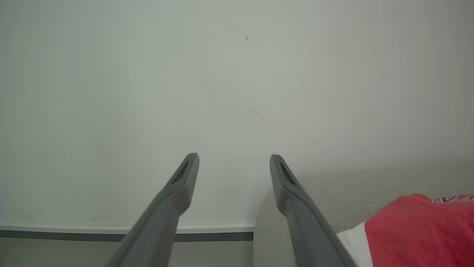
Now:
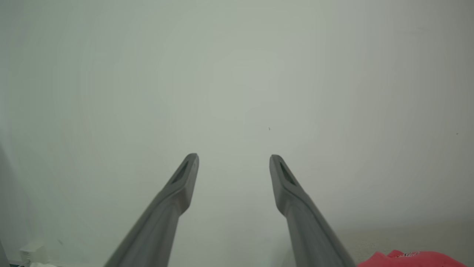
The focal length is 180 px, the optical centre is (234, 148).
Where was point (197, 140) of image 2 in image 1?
[139, 50]
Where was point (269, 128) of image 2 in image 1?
[247, 34]
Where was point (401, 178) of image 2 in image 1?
[403, 116]
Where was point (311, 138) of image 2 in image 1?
[304, 53]
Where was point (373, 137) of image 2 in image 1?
[383, 59]
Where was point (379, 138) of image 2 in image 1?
[389, 60]
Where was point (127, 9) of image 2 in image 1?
out of view
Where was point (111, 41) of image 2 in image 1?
out of view
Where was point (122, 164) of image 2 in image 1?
[36, 88]
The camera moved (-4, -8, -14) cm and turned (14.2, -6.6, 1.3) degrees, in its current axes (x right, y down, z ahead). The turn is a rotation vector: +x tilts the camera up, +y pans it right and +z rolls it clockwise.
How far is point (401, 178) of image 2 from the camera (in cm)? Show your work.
In image 1: (403, 116)
Lens distortion: too large to triangulate
Estimated depth: about 52.8 cm
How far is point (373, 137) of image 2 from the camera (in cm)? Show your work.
In image 1: (383, 59)
Lens distortion: too large to triangulate
Estimated depth: about 51.9 cm
